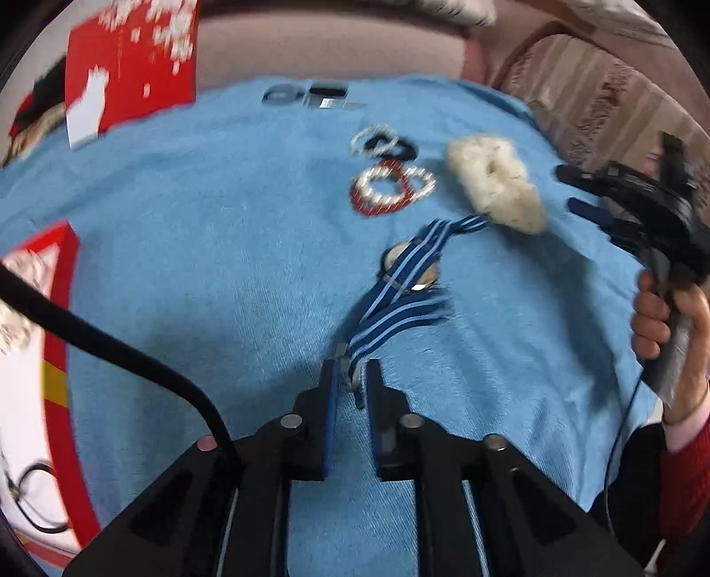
Q: Is the spot at (x=156, y=394) more distant from the camera than 67 millimetres? Answer yes or no.
A: yes
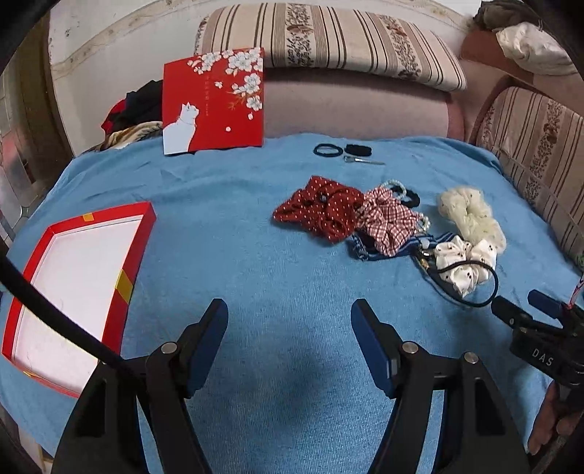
Q: Is the spot at (x=295, y=380) more distant from the camera than 90 millimetres? Answer yes or no.
A: yes
